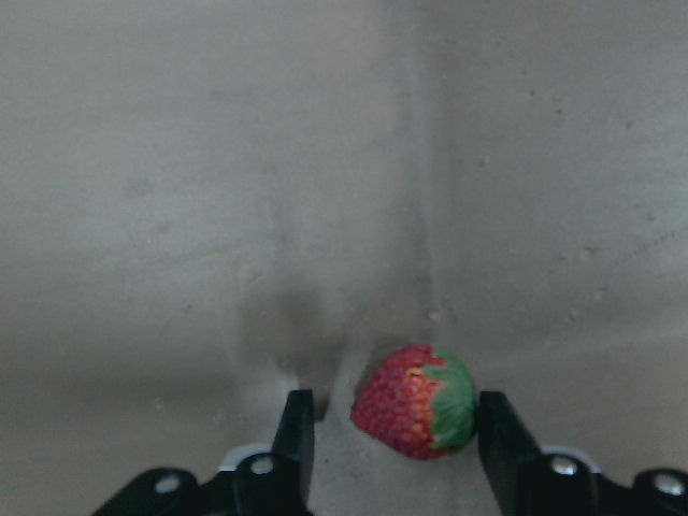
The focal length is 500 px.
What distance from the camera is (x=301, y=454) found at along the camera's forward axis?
0.428ft

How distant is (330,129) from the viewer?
0.14 metres

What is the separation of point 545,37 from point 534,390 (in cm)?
10.9

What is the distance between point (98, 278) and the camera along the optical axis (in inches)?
5.59

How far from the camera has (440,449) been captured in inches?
5.31

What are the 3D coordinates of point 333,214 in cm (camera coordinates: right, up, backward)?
(-0.4, 1.3, -14.5)

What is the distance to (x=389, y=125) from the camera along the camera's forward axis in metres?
0.14

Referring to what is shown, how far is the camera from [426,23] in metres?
0.14

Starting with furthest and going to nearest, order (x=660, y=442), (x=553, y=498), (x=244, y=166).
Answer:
(x=660, y=442) > (x=244, y=166) > (x=553, y=498)

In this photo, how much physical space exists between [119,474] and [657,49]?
206mm

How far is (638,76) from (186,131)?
0.432 feet

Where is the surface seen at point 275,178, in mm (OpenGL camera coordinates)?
(-20, 23, -142)

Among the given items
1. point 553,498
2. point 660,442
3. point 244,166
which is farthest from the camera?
point 660,442

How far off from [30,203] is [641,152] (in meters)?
0.18

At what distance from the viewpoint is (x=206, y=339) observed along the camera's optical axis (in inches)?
5.85

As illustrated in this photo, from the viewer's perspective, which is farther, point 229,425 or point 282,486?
point 229,425

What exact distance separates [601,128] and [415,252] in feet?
0.22

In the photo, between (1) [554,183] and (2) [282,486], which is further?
(1) [554,183]

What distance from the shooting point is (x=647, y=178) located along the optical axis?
0.15 m

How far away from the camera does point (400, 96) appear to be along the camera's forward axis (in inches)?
5.54

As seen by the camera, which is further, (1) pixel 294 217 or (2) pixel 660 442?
(2) pixel 660 442

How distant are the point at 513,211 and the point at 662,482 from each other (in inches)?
3.11

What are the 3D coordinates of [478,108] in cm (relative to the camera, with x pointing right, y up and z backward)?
(3.8, 4.4, -14.4)
